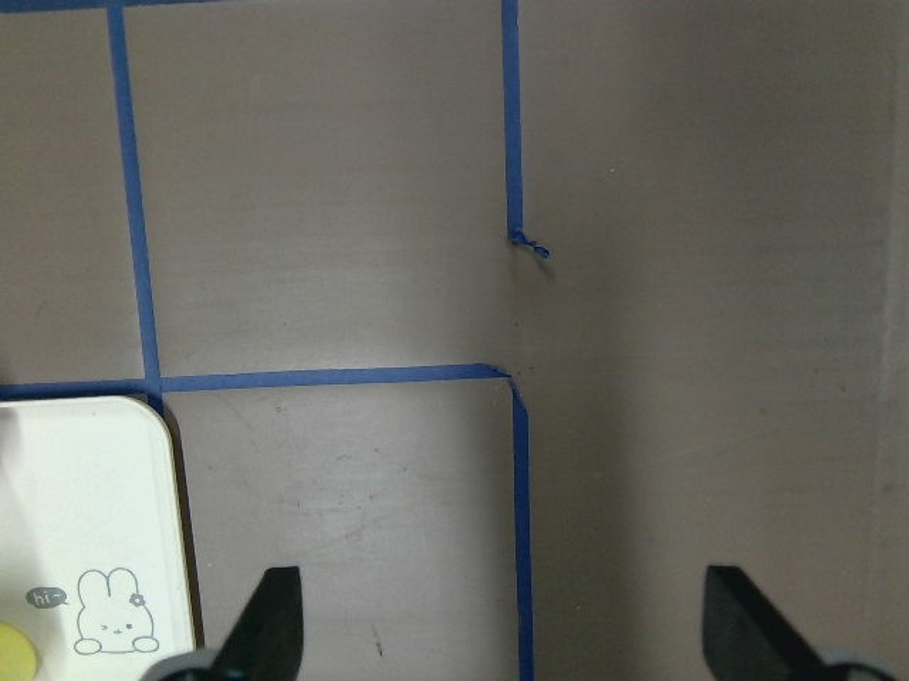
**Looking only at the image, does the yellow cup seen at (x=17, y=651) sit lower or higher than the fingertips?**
Lower.

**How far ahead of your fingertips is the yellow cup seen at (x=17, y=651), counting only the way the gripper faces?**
26.0 cm.

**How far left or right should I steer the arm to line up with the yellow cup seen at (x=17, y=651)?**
Left 31.2 cm.

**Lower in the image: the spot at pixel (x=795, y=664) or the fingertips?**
The spot at pixel (x=795, y=664).

